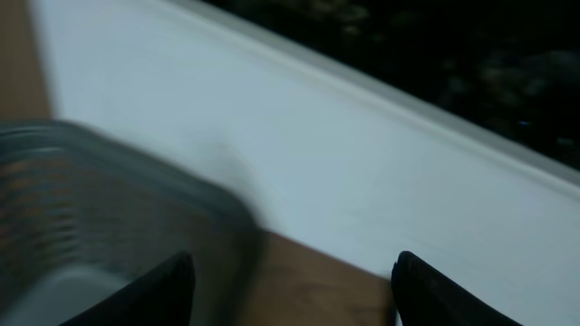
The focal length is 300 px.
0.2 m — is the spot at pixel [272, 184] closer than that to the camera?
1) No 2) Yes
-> 1) No
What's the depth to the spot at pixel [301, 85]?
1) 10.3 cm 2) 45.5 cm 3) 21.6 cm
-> 2) 45.5 cm
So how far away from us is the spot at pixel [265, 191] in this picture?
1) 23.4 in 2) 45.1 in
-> 1) 23.4 in
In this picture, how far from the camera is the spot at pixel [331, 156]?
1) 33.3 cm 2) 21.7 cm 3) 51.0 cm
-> 3) 51.0 cm
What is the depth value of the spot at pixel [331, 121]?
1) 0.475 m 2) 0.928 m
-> 1) 0.475 m
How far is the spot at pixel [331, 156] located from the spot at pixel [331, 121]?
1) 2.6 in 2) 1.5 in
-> 1) 2.6 in
